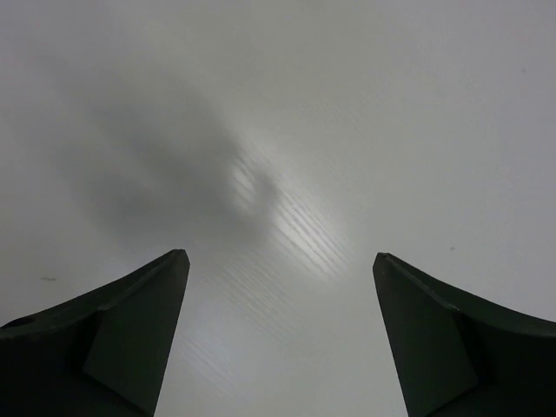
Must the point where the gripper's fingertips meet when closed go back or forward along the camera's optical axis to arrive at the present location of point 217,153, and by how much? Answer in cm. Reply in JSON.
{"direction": "forward", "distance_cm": 11.8}

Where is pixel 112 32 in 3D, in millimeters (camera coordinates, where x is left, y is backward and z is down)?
(122, -240, -128)

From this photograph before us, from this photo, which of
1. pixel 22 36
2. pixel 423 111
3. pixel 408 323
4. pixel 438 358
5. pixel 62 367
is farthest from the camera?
pixel 423 111

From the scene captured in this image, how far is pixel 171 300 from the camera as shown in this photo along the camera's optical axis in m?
0.130

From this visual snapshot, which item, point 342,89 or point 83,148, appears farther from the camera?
point 342,89

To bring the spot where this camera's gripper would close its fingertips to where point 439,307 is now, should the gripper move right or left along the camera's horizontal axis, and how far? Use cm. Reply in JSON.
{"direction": "right", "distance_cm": 4.3}

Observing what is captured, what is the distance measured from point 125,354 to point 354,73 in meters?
0.261

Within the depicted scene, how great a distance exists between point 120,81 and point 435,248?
0.299 meters

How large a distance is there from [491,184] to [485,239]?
0.053 metres

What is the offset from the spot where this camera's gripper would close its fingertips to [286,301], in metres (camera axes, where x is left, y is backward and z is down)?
(-0.004, -0.147, 0.055)

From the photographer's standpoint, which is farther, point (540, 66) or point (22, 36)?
point (540, 66)

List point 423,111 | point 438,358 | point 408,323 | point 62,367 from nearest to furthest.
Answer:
1. point 62,367
2. point 438,358
3. point 408,323
4. point 423,111

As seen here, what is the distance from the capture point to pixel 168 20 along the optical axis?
0.246m

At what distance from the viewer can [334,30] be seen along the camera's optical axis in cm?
27.1

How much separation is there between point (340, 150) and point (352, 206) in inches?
1.92

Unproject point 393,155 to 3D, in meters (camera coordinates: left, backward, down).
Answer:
(-0.094, -0.296, -0.050)

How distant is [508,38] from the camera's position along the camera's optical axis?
0.303 metres

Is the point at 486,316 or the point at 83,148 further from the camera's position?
the point at 83,148

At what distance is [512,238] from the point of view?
33.5 cm

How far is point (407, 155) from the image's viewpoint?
11.78 inches

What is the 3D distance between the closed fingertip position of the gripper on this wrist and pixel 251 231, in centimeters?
13.4

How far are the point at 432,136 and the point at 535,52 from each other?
0.421 ft

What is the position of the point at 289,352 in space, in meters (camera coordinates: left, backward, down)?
(-0.005, -0.303, 0.124)

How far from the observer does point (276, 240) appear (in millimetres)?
286

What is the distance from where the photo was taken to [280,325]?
0.298 m

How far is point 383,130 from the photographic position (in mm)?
291

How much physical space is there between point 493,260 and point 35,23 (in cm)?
42.8
